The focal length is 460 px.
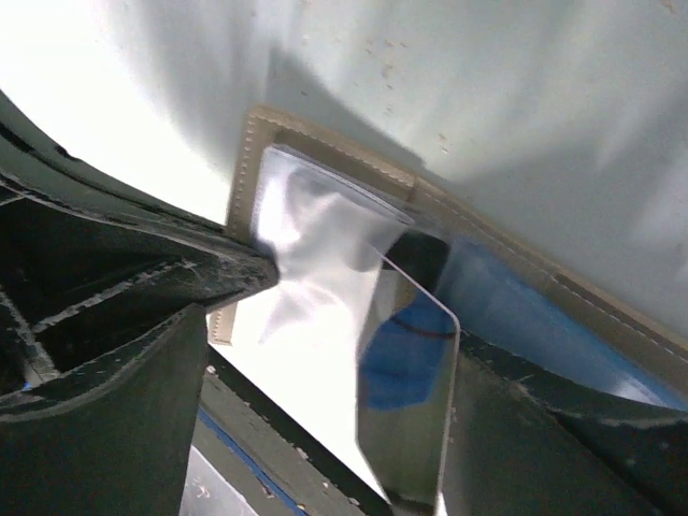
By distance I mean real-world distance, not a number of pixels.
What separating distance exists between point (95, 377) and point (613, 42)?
11.8 centimetres

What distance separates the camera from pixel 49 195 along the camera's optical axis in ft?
0.411

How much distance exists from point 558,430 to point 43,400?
0.076m

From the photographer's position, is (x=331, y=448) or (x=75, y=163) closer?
(x=75, y=163)

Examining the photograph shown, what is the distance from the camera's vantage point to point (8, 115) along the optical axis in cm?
13.7

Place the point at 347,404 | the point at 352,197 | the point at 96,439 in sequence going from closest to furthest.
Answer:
the point at 96,439 → the point at 352,197 → the point at 347,404

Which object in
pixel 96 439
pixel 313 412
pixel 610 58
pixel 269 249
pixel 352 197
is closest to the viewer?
pixel 96 439

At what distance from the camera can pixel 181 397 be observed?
0.104 metres

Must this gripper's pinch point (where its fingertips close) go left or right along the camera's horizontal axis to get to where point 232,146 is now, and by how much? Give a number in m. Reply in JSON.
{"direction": "left", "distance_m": 0.032}

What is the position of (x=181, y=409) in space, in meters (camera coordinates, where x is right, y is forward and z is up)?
(-0.038, 0.104, -0.035)

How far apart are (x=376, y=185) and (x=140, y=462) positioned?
97 mm

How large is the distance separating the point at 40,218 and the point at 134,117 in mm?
97

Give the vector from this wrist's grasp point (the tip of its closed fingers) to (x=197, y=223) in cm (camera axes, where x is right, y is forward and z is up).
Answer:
(-4.1, 1.3, 3.0)

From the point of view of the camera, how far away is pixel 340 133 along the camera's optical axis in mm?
143

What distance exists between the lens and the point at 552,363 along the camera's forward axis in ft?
0.404

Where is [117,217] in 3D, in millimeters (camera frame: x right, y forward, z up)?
(-70, 137, 12)

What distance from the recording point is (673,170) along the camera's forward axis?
9.7 centimetres

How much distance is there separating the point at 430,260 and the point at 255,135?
0.071m

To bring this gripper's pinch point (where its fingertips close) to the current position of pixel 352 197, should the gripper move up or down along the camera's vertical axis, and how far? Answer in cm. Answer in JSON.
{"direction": "up", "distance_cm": 3.6}

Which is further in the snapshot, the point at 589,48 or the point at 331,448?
the point at 331,448

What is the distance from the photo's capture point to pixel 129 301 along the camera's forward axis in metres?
0.152

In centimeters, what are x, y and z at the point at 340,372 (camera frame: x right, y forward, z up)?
(-0.2, 19.1, -4.7)

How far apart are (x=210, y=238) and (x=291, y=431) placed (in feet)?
0.464

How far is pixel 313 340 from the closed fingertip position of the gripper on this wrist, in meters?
0.038

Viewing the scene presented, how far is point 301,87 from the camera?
0.144 meters

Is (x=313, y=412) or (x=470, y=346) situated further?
(x=313, y=412)

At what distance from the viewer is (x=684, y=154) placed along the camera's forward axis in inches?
3.71
